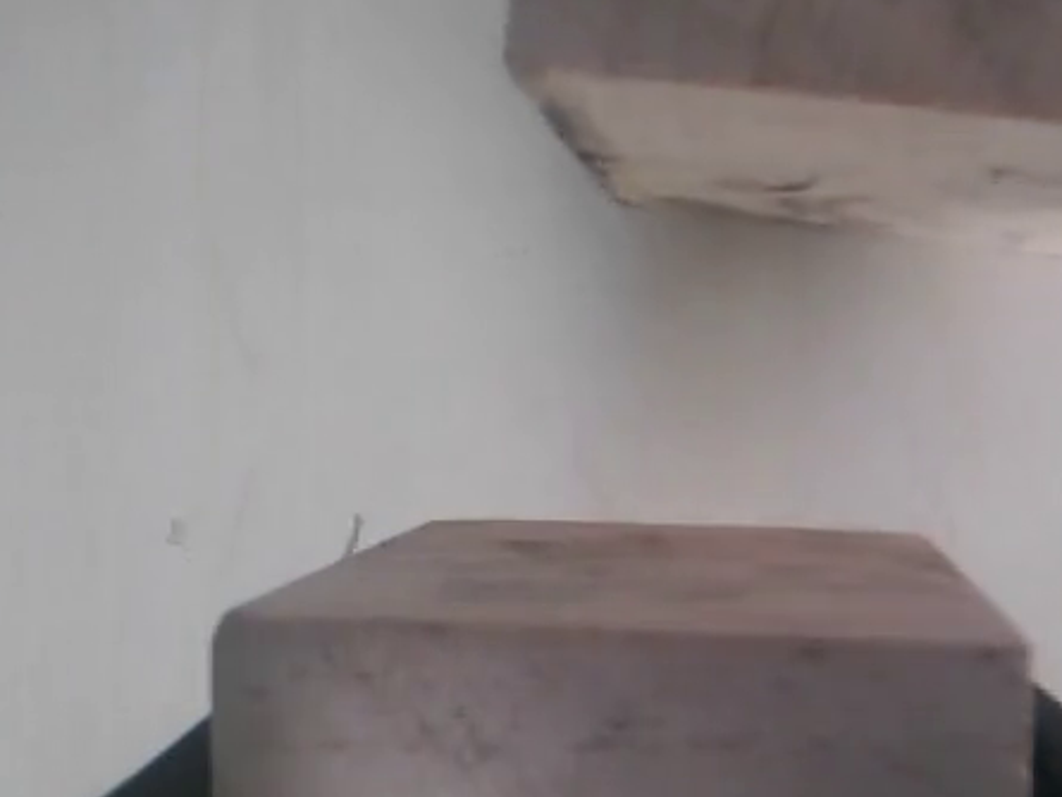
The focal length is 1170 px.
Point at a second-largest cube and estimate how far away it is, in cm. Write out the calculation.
Pixel: (614, 786)
Endpoints: (213, 782), (1032, 782)
Span in pixels = 1032 - 213 = 819 px
Physical span ≈ 5.9 cm
Distance from the camera = focal length · physical span / span in pixels = 1170 · 5.9 / 819 = 8.4 cm
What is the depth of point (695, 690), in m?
0.079
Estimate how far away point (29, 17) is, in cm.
20.9
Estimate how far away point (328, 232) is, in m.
0.201
